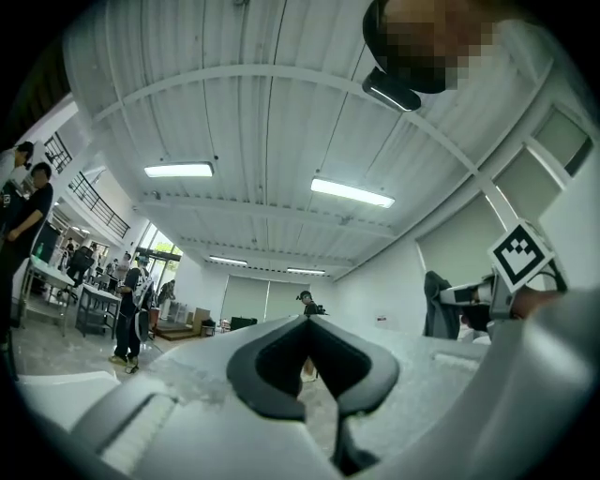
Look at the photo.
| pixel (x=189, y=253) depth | 3.8m |
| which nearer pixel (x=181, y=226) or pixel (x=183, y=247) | Pixel (x=181, y=226) |
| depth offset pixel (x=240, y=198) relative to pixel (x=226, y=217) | -0.4m |
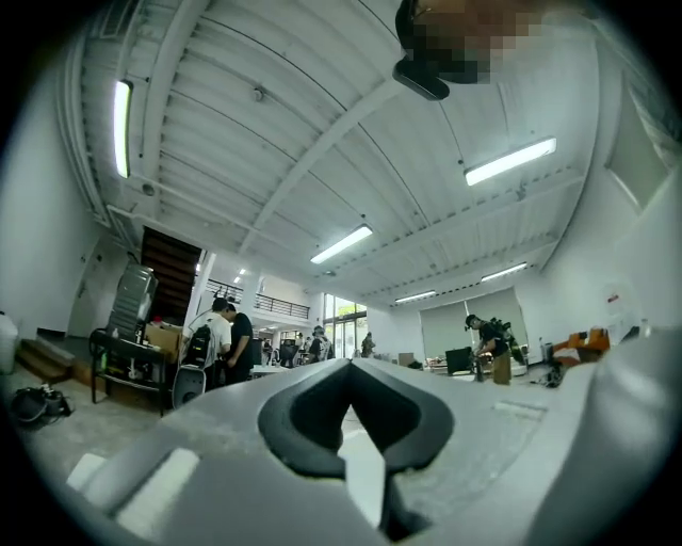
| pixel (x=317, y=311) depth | 5.5m |
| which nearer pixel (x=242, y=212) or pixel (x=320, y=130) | Pixel (x=320, y=130) |
